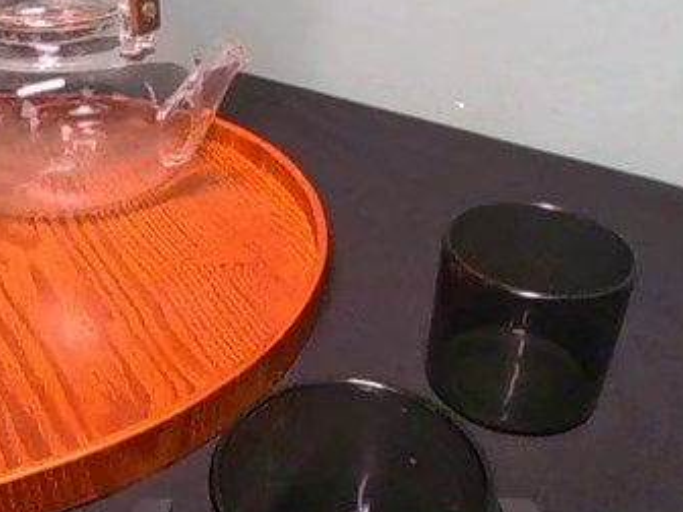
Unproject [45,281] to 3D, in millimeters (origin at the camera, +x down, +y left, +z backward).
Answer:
(11, 129, -343)

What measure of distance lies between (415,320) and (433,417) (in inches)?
5.29

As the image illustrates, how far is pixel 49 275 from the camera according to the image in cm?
34.8

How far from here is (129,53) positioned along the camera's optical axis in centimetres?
37.0

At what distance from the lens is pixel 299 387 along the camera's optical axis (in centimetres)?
21.1

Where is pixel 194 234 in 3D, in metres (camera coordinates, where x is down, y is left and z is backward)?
(-0.010, 0.072, -0.386)

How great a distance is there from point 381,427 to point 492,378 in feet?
0.23

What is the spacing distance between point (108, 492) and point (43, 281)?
0.13 m

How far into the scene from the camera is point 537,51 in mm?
491

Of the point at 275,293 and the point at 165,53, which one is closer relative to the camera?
the point at 275,293

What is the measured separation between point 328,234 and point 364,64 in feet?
0.74

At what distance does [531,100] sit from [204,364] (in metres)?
0.30

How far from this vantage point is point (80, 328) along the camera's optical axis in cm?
31.6

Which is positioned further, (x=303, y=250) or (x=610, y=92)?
(x=610, y=92)

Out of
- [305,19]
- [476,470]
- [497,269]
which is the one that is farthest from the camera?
[305,19]

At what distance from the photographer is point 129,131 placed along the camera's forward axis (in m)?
0.37

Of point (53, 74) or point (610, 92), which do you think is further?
point (610, 92)

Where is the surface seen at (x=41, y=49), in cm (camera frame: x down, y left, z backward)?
(-9.4, 13.7, -36.1)

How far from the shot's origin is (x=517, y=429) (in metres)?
0.28

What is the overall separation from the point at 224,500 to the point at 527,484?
0.11 metres

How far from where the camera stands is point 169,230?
0.39 meters

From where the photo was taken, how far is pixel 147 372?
0.29 metres

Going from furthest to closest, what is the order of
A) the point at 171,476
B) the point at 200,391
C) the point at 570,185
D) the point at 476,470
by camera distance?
the point at 570,185 → the point at 200,391 → the point at 171,476 → the point at 476,470
